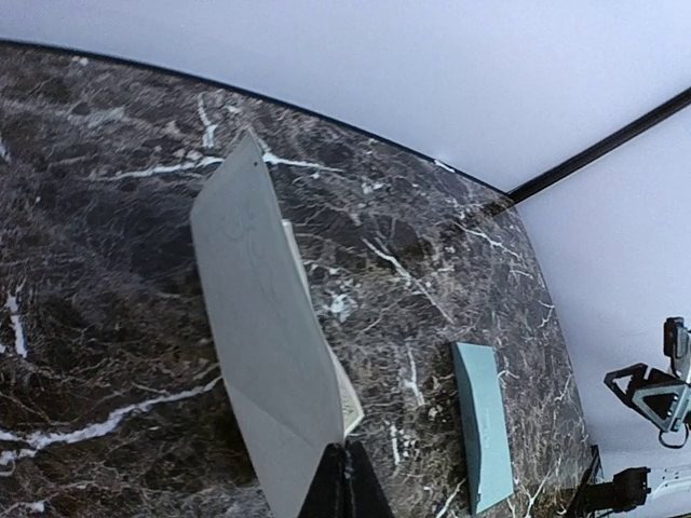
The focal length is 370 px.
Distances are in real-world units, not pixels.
So how far is point (593, 180) from point (617, 154)? Answer: 0.099 meters.
I want to know how far point (143, 89) is from the camera. Answer: 0.288 meters.
Order point (118, 117) and point (617, 154) by distance to the camera: which is closest? Answer: Point (118, 117).
More than 0.2 meters between the camera and point (82, 51)? Answer: Yes.
